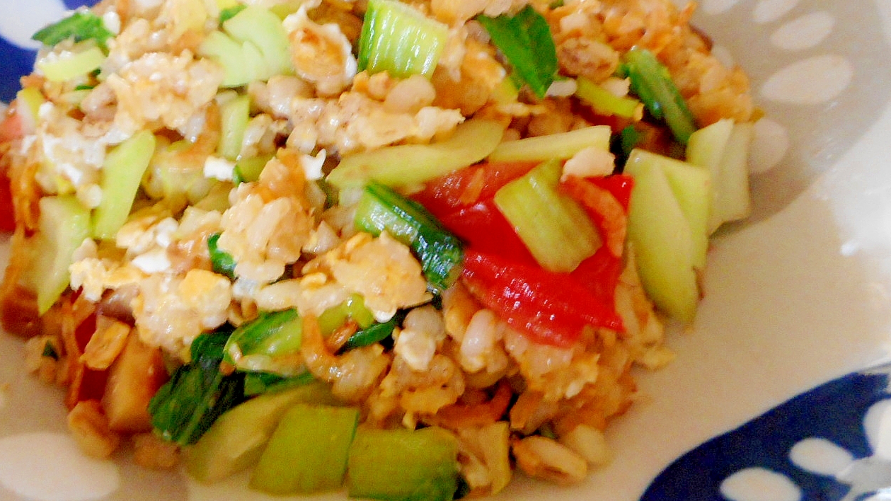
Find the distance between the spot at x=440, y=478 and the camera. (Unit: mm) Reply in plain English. The spot at x=440, y=478 sits 149 mm from the camera.
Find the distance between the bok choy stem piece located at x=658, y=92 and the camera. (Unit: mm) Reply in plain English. The bok choy stem piece located at x=658, y=92 sits 183 mm from the camera.
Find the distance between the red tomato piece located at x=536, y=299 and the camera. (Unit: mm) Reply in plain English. The red tomato piece located at x=536, y=299 sits 149 mm from the camera.
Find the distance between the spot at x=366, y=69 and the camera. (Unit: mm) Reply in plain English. The spot at x=366, y=69 sits 166 mm from the camera.
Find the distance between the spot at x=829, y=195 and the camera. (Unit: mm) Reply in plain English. The spot at x=829, y=195 sits 166 mm from the camera.
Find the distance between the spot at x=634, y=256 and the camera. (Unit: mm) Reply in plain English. The spot at x=634, y=256 sits 169 mm from the camera.
